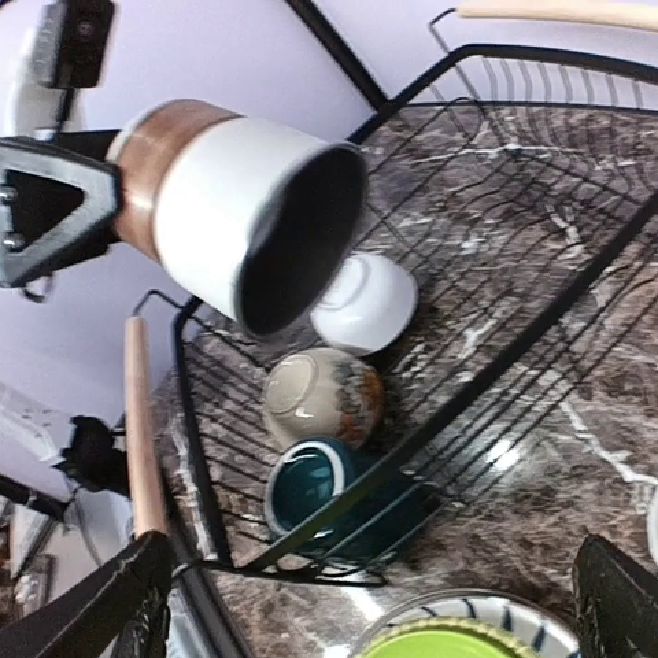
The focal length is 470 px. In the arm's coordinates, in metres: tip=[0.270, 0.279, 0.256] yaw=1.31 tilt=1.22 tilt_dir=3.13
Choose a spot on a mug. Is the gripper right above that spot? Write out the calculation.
Mug: at (243, 204)
Where the gripper would land: (584, 611)
Offset right in the image ≈ -0.016 m
Offset up in the image ≈ 0.092 m
Image right, in the arm's axes = (cos(yaw), sin(yaw)) = (cos(1.31), sin(1.31)) = (0.258, 0.966)
Image up, in the arm's axes = (-sin(yaw), cos(yaw)) = (-0.966, 0.258)
Move = offset right · image right + offset up · image up = -0.016 · (0.258, 0.966) + 0.092 · (-0.966, 0.258) = (-0.093, 0.008) m
New position = tip + move = (0.270, 0.279) + (-0.093, 0.008) = (0.177, 0.287) m
Distance to move = √((-0.093)² + 0.008²) = 0.093 m
Lined up (within 0.02 m)? 0.093 ≥ 0.02, so no
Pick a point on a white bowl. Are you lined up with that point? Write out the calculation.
White bowl: at (365, 309)
Where the gripper would land: (584, 611)
Offset right in the image ≈ -0.125 m
Offset up in the image ≈ 0.272 m
Image right, in the arm's axes = (cos(yaw), sin(yaw)) = (cos(1.31), sin(1.31)) = (0.258, 0.966)
Image up, in the arm's axes = (-sin(yaw), cos(yaw)) = (-0.966, 0.258)
Move = offset right · image right + offset up · image up = -0.125 · (0.258, 0.966) + 0.272 · (-0.966, 0.258) = (-0.295, -0.051) m
New position = tip + move = (0.270, 0.279) + (-0.295, -0.051) = (-0.025, 0.228) m
Distance to move = √((-0.295)² + (-0.051)²) = 0.299 m
Lined up (within 0.02 m)? 0.299 ≥ 0.02, so no
